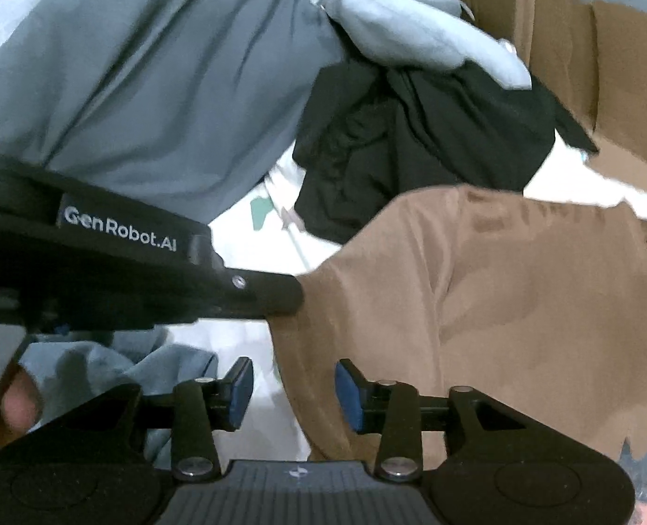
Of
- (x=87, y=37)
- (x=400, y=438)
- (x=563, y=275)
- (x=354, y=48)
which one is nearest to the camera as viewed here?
(x=400, y=438)

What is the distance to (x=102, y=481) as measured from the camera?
0.139 feet

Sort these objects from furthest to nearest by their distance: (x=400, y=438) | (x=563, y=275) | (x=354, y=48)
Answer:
(x=354, y=48)
(x=563, y=275)
(x=400, y=438)

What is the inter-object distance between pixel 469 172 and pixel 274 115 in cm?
23.9

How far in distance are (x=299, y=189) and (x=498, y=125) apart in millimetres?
225

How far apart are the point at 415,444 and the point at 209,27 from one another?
1.405 feet

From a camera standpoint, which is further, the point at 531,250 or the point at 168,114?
the point at 168,114

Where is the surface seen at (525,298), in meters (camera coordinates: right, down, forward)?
(0.138, 0.022, 0.207)

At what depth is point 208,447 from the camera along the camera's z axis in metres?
0.059

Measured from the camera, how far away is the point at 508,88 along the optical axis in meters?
0.284

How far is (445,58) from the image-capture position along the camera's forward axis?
11.23 inches

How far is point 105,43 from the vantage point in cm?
27.1

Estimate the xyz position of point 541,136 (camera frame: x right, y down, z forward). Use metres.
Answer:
(0.208, -0.124, 0.268)

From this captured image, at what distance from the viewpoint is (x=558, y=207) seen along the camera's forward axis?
0.771 ft

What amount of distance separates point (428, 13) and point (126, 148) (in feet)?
1.166

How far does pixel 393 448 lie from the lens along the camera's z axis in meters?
0.062

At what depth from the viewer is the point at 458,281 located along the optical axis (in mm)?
224

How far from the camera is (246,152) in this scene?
0.397m

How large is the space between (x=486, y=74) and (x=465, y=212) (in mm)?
168

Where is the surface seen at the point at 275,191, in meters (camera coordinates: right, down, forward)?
(-0.055, -0.083, 0.396)

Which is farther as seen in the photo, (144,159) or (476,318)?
(144,159)

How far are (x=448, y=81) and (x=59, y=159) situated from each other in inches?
16.41

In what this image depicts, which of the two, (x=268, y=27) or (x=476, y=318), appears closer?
(x=476, y=318)
